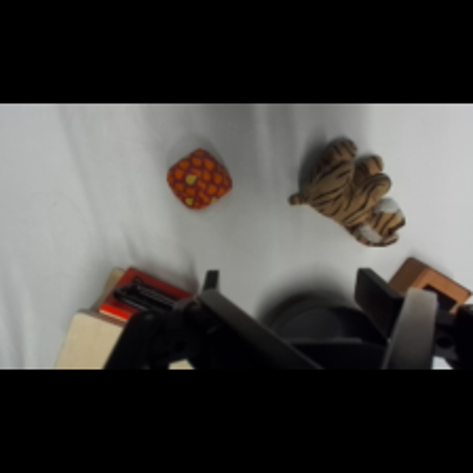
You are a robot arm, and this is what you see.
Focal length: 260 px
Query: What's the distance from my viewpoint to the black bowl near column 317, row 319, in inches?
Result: 15.4 in.
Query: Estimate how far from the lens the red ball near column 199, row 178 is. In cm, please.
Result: 26.8 cm.
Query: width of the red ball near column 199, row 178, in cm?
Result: 6.2 cm.
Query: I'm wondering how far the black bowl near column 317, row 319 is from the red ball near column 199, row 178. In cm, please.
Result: 27.8 cm.
